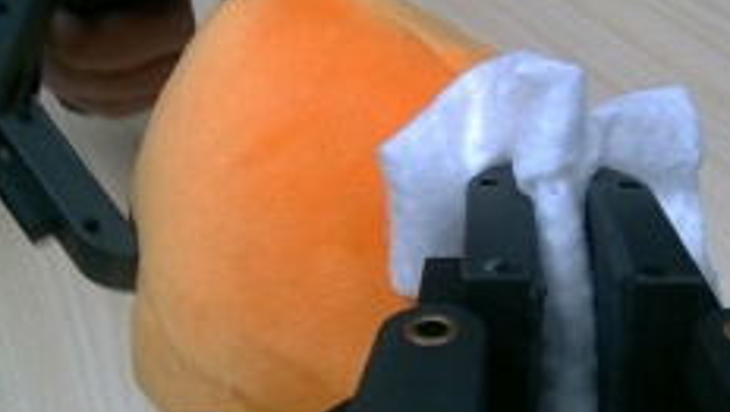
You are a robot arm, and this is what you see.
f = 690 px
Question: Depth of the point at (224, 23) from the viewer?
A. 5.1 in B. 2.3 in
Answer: A

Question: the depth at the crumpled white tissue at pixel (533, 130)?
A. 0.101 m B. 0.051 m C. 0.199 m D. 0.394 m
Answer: A

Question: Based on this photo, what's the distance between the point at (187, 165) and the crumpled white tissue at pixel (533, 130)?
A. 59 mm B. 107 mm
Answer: A

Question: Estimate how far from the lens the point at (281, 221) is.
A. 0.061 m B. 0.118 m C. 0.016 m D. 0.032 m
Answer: B

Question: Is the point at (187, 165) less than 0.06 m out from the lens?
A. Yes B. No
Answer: B

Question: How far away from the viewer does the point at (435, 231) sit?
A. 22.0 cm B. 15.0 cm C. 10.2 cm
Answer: C

